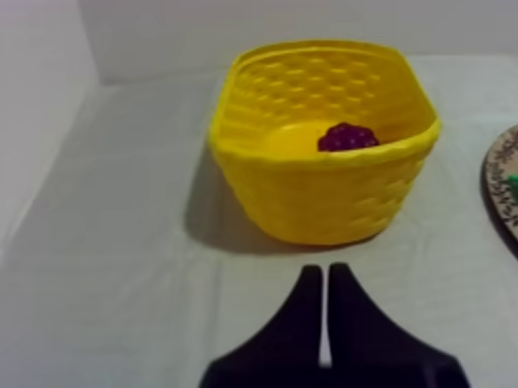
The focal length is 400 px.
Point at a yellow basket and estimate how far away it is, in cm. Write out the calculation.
Location: (320, 198)
Edge pixels: (209, 142), (433, 142)
Size in pixels = 433 - 209 = 224 px
Actual size ≈ 17.4 cm
Depth = focal length * actual size / size in pixels = 400 * 17.4 / 224 = 31.1 cm
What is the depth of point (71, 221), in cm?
40.3
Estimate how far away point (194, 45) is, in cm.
63.0
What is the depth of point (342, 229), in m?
0.346
